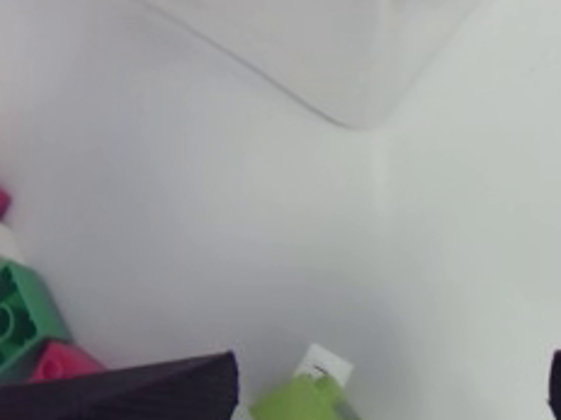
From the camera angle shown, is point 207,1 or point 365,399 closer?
point 365,399

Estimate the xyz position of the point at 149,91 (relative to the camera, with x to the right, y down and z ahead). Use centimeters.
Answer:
(-5.5, -4.8, 21.9)

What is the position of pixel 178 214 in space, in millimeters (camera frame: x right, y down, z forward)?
(-37, 2, 199)

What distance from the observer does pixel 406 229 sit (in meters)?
0.183

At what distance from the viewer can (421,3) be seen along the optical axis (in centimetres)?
21.2

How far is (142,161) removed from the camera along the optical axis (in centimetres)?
20.9

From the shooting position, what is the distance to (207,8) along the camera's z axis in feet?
0.745

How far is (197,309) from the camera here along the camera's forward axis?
186mm

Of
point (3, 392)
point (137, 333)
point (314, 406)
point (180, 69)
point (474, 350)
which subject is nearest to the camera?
point (3, 392)

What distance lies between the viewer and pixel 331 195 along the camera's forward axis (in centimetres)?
19.1

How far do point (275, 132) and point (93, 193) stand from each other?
75 millimetres

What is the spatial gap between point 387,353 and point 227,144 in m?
0.095

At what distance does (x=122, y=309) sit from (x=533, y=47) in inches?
7.35

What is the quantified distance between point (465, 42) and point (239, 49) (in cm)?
9.0

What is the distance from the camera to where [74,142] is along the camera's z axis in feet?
0.713

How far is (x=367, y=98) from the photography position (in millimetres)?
201

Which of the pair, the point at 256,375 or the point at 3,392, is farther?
the point at 256,375

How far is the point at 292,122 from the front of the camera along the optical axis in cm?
20.3

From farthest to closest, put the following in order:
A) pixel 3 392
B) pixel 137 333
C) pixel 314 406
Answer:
pixel 137 333 → pixel 314 406 → pixel 3 392

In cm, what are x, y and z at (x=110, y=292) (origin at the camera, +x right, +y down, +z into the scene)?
(-6.3, 2.9, 19.4)

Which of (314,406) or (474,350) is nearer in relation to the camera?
(314,406)

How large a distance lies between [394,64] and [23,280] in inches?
6.24

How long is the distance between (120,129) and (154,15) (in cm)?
5.7
